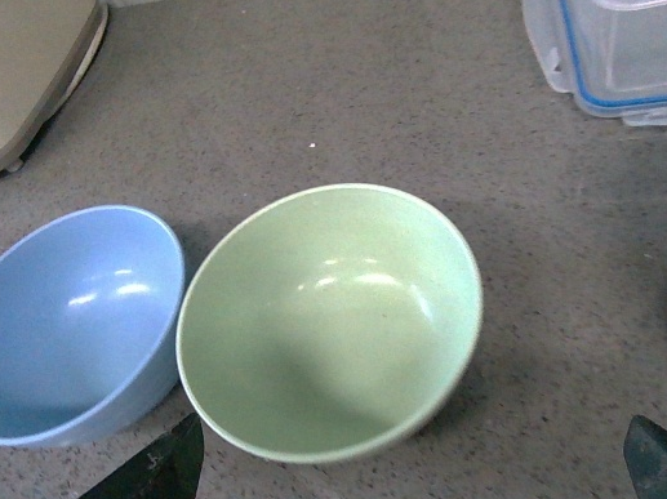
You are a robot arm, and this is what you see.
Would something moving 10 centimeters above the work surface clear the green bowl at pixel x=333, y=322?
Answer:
Yes.
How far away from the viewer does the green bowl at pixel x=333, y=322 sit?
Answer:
Approx. 27.7 centimeters.
